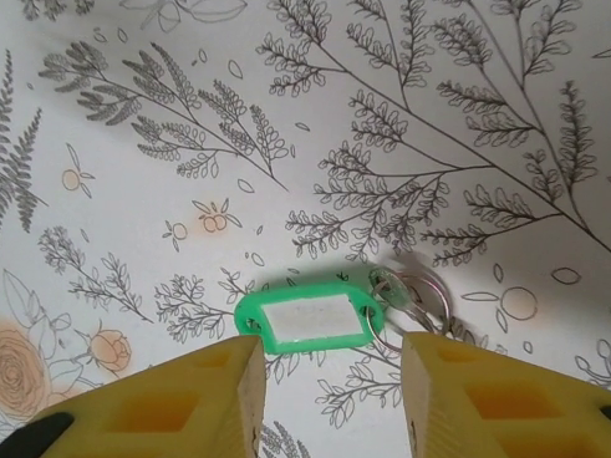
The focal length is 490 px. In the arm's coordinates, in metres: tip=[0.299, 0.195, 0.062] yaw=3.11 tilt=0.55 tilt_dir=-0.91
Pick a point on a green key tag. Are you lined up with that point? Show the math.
Green key tag: at (305, 321)
Spot straight below the gripper: (393, 289)
Error right in the picture ≈ -0.026 m
Error up in the picture ≈ -0.012 m
Picture right, in the arm's axes = (cos(yaw), sin(yaw)) = (cos(3.11), sin(3.11)) = (-1.000, 0.032)
Picture up, in the arm's axes = (-sin(yaw), cos(yaw)) = (-0.032, -1.000)
Move = error right × picture right + error up × picture up = -0.026 × (-1.000, 0.032) + (-0.012) × (-0.032, -1.000) = (0.026, 0.011) m
New position = tip + move = (0.299, 0.195) + (0.026, 0.011) = (0.325, 0.206) m
Length of the move = √(0.026² + 0.011²) = 0.028 m
Lined up (within 0.02 m)? 0.028 ≥ 0.02, so no
